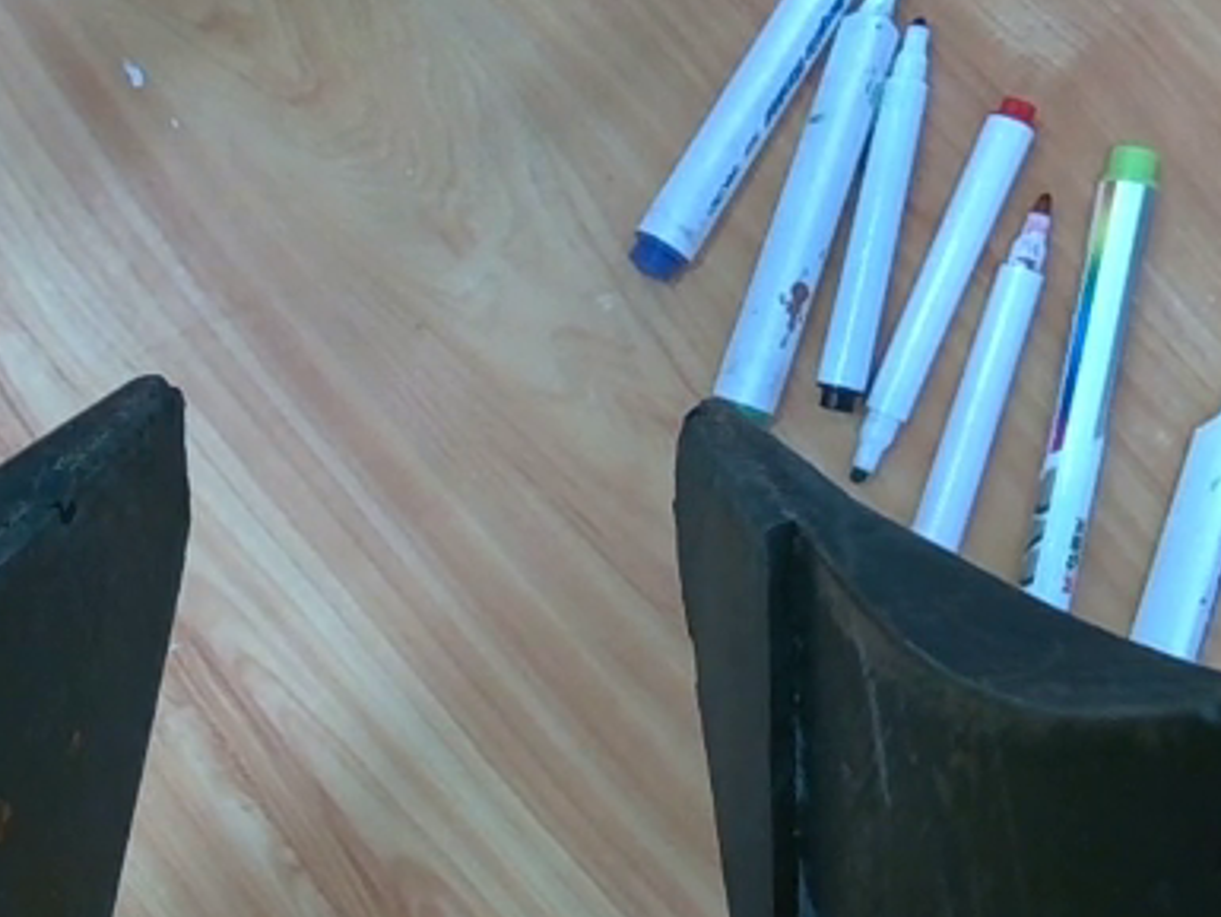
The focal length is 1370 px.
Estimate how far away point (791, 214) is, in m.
0.284
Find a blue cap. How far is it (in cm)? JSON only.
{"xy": [648, 252], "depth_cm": 28.9}
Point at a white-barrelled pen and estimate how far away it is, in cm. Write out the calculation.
Pixel: (902, 99)
Edge pixels: (837, 407), (918, 19)
Apparent size = sqrt((918 - 837)^2 + (407 - 19)^2) = 396 px
Real size: about 8.3 cm
Depth = focal length * real size / apparent size = 1370 * 8.3 / 396 = 28.7 cm
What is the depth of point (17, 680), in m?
0.095
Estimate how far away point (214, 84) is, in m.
0.314
